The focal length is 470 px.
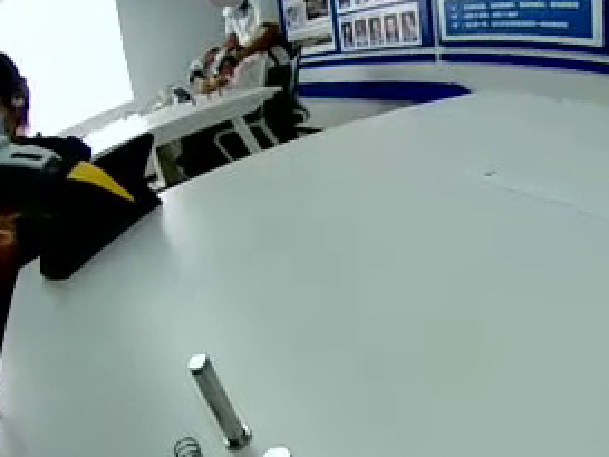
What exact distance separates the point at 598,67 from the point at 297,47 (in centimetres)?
178.0

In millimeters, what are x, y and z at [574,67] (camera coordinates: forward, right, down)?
(2004, 1256, -884)

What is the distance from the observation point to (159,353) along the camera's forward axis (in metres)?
0.351

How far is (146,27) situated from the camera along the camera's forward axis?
410.7cm

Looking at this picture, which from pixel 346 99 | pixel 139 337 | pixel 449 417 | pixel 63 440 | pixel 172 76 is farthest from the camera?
pixel 172 76

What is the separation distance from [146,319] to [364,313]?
20.5cm

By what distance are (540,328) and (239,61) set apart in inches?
109.53

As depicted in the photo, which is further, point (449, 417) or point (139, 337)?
point (139, 337)

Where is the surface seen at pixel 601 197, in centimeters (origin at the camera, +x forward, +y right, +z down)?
(42.8, 30.5, -4.7)

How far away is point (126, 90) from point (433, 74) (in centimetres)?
284.4

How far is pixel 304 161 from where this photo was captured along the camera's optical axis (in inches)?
29.65

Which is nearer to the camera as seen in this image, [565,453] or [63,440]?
[565,453]

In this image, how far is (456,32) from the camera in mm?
2625

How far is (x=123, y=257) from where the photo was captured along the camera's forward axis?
1.913ft

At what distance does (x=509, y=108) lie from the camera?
908 mm

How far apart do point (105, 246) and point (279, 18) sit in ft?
14.208

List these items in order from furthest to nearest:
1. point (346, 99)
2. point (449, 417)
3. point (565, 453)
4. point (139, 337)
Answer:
1. point (346, 99)
2. point (139, 337)
3. point (449, 417)
4. point (565, 453)

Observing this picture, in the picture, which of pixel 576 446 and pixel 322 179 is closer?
pixel 576 446

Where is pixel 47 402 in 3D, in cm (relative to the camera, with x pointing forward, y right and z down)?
(33.7, -22.5, 12.4)

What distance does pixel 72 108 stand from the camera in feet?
13.073

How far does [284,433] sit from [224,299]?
17.5 cm

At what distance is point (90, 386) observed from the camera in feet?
1.105

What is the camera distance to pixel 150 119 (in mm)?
2736
